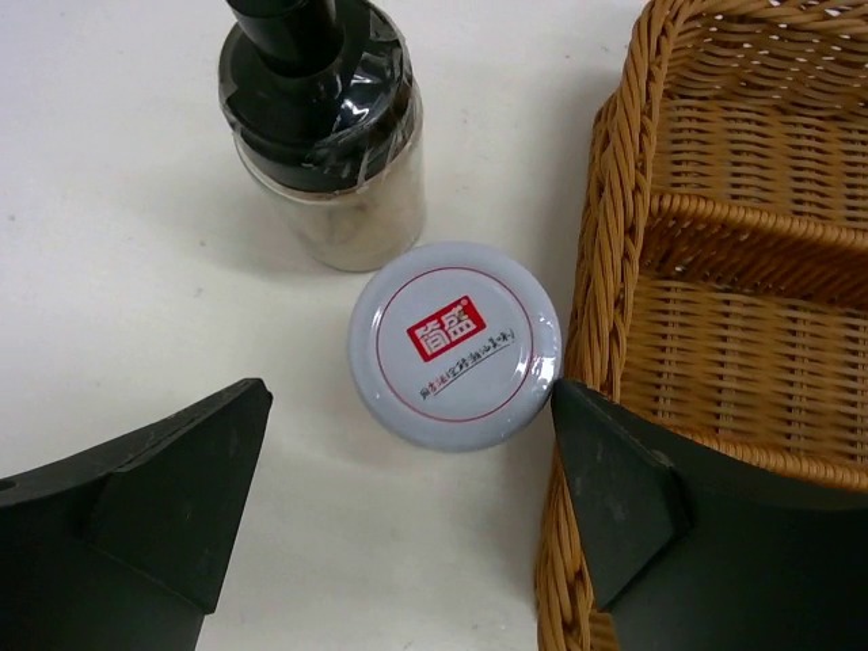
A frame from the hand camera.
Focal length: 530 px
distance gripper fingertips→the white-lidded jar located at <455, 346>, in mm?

The white-lidded jar located at <455, 346> lies roughly 19 mm from the fingertips.

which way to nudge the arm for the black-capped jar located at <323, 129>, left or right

Measured against the claw, the black-capped jar located at <323, 129> lies left.

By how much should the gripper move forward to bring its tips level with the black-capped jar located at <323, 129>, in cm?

In the pointing direction, the distance still to close between the jaws and the black-capped jar located at <323, 129> is 5.7 cm.

